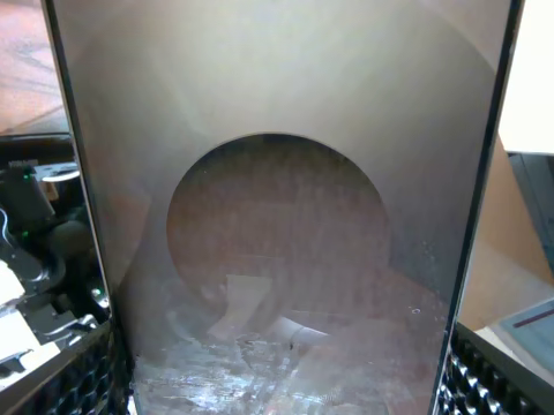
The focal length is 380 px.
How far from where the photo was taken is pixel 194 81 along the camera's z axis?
0.068m

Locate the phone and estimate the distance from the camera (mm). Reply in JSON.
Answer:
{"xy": [281, 232], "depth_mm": 77}

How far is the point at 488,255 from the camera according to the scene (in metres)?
0.929

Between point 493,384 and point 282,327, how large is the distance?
0.147 ft

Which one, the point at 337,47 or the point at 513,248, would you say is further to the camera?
the point at 513,248

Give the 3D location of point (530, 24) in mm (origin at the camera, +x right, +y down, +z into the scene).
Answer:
(452, -326, 642)

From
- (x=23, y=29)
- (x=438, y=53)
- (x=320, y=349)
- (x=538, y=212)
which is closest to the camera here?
(x=438, y=53)

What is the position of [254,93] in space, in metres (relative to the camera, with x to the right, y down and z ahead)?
(-0.004, -0.020, 0.068)

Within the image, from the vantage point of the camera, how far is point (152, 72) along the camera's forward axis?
0.223ft

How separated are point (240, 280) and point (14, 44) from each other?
26.0 cm

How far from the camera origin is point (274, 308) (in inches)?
3.28

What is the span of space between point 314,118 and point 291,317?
0.145 ft

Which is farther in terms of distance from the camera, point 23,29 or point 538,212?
point 538,212

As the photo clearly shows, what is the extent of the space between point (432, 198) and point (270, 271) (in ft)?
0.119

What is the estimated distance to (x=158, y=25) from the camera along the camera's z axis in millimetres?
65

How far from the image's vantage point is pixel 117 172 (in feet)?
0.248

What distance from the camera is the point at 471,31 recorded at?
0.061 meters

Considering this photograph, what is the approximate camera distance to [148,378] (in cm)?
9.4
